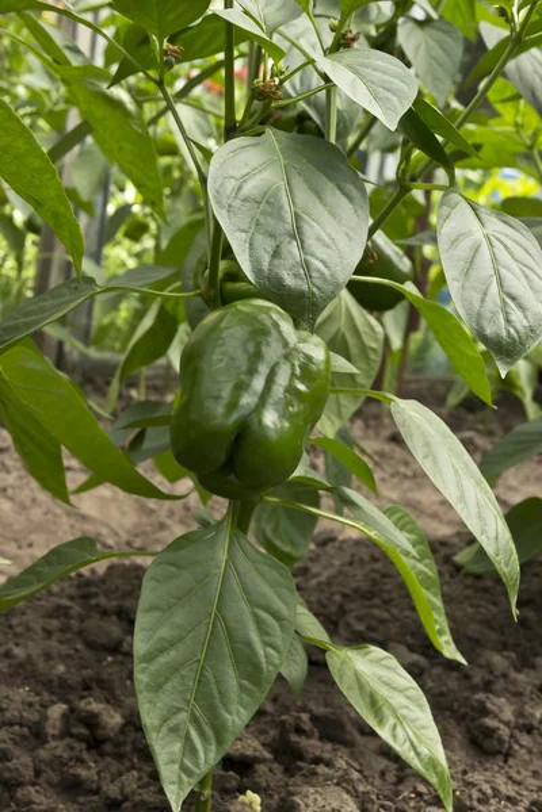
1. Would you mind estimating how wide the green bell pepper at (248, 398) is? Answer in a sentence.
The green bell pepper at (248, 398) measures 2.7 inches across.
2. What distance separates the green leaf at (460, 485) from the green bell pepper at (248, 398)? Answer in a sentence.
The distance separating the green leaf at (460, 485) and the green bell pepper at (248, 398) is roughly 4.5 inches.
